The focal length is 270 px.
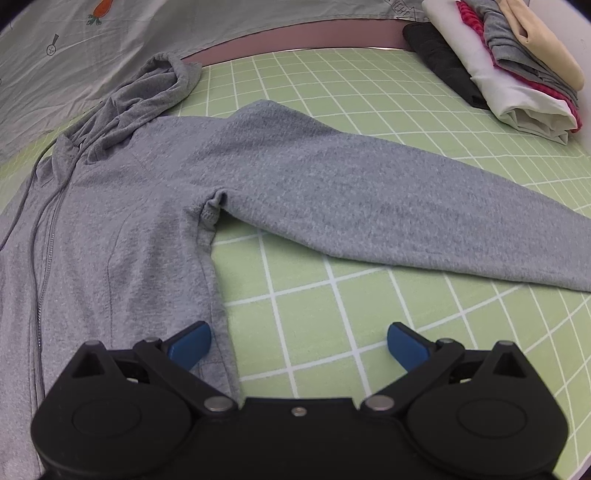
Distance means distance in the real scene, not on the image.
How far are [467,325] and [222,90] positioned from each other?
1.280 ft

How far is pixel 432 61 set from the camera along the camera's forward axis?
1.159 feet

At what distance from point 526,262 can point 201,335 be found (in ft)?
0.768

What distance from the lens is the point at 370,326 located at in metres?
0.155

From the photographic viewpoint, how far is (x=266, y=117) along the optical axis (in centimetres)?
22.7

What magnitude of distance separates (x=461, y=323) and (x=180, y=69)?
1.444 ft

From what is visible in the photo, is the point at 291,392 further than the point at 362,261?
No

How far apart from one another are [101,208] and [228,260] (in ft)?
0.474

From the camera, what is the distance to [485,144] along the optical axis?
25.3 cm

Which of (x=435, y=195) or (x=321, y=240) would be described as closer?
(x=321, y=240)

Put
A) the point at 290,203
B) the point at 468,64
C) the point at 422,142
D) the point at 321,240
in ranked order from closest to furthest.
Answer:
the point at 321,240 < the point at 290,203 < the point at 422,142 < the point at 468,64

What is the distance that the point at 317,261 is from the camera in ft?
0.585

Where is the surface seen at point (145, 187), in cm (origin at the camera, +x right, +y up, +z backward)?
(-13.9, 6.1, -21.1)

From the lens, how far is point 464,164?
22.5 cm

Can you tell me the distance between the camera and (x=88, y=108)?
0.357 metres

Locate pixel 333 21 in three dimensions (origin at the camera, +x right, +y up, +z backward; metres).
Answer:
(0.062, 0.451, -0.382)

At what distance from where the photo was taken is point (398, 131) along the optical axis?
256 mm

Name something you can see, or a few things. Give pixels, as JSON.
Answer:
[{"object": "pale printed sheet", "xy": [110, 33]}]
